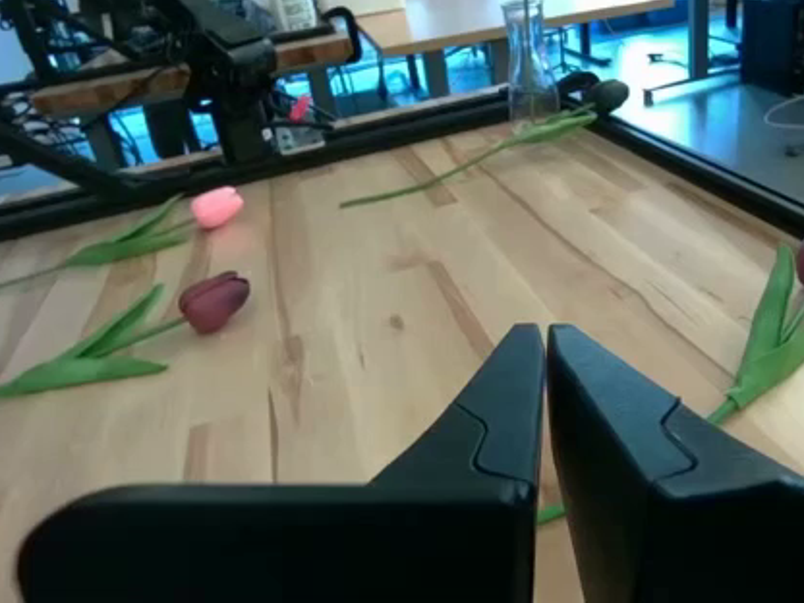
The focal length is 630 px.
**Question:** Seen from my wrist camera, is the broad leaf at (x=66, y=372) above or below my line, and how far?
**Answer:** 16 centimeters down.

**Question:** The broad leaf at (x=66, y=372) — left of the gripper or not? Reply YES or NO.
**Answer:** YES.

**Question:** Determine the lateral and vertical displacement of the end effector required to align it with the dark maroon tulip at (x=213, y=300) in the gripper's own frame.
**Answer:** 20 centimeters left and 13 centimeters down.

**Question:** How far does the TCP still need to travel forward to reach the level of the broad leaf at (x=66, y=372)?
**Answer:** 25 centimeters.

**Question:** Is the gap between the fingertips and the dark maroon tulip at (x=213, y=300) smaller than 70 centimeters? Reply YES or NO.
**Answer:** YES.

